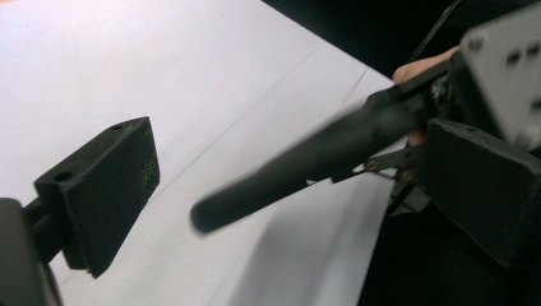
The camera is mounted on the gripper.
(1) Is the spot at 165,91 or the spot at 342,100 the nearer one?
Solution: spot at 165,91
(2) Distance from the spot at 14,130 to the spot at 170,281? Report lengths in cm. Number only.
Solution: 19.2
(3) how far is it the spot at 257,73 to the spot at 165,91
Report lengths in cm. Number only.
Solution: 13.1
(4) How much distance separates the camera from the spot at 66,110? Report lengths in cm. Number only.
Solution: 26.9
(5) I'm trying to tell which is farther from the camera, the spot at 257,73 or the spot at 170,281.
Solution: spot at 257,73
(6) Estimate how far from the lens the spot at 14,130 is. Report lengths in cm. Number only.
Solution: 24.2
